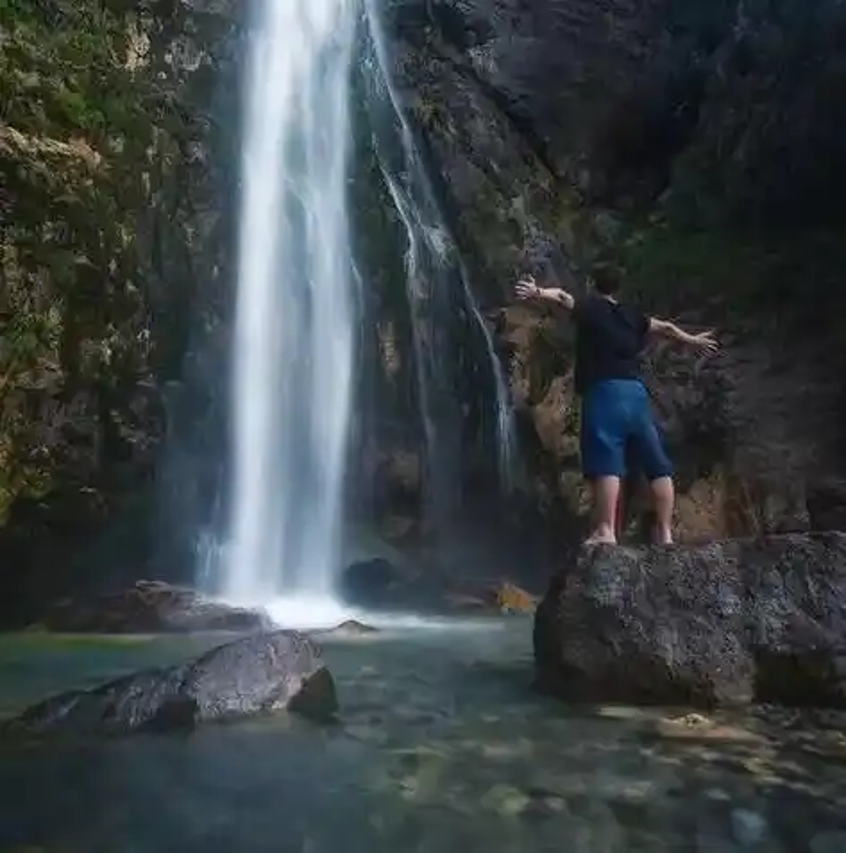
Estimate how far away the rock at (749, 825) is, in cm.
297.7
